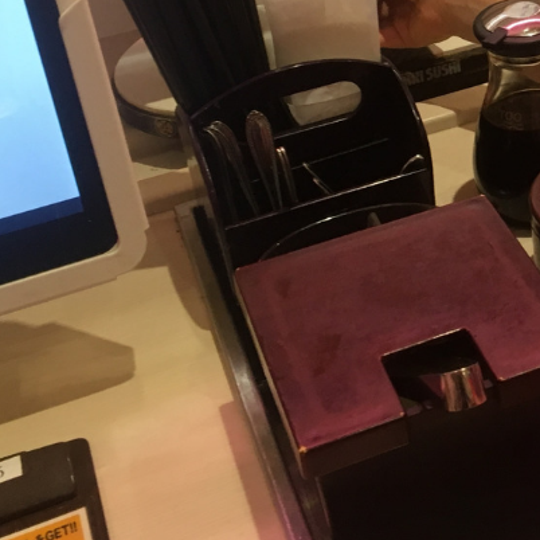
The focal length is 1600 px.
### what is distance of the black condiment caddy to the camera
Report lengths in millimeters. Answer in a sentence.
I'd estimate 946mm.

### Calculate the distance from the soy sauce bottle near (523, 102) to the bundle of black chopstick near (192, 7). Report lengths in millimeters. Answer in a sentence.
My estimate is 205mm.

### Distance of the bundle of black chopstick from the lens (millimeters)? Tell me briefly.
Estimated at 926mm.

